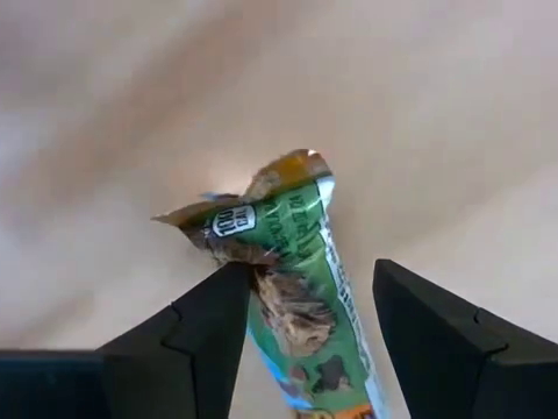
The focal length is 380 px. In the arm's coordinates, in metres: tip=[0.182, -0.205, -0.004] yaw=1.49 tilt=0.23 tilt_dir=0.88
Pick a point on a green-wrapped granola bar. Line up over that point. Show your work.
Green-wrapped granola bar: at (298, 279)
Going straight down, the gripper lands at: (317, 278)
Error right in the picture ≈ -0.006 m
Error up in the picture ≈ 0.004 m
Picture right, in the arm's axes = (cos(yaw), sin(yaw)) = (cos(1.49), sin(1.49)) = (0.081, 0.997)
Picture up, in the arm's axes = (-sin(yaw), cos(yaw)) = (-0.997, 0.081)
Move = error right * picture right + error up * picture up = -0.006 * (0.081, 0.997) + 0.004 * (-0.997, 0.081) = (-0.004, -0.006) m
New position = tip + move = (0.182, -0.205) + (-0.004, -0.006) = (0.178, -0.211) m
Distance to move = sqrt((-0.004)^2 + (-0.006)^2) = 0.007 m
Already lined up (within 0.02 m)? 0.007 < 0.02, so yes
